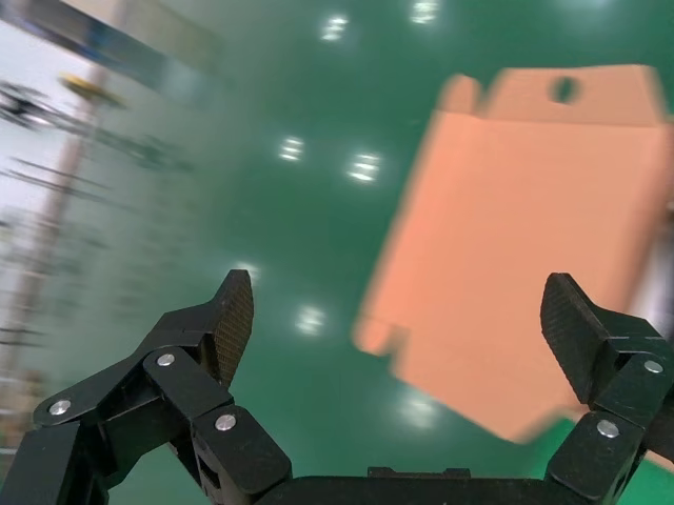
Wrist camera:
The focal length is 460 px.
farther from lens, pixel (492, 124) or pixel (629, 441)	Pixel (492, 124)
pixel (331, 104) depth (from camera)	71.0 cm
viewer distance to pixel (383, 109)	61.4 cm
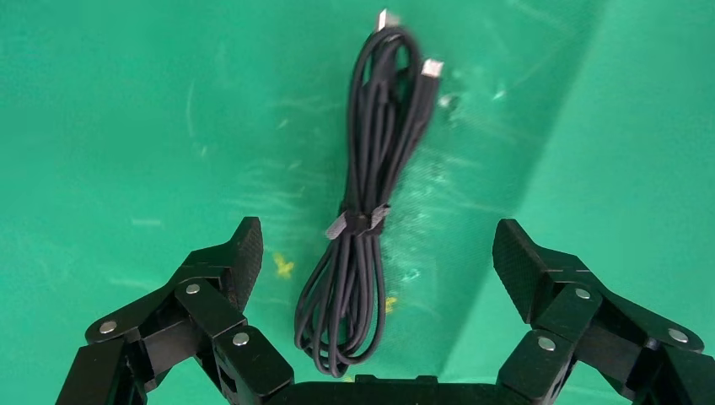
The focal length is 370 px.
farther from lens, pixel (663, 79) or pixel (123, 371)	Pixel (663, 79)
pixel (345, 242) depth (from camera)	18.2 cm
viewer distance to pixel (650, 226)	19.2 cm
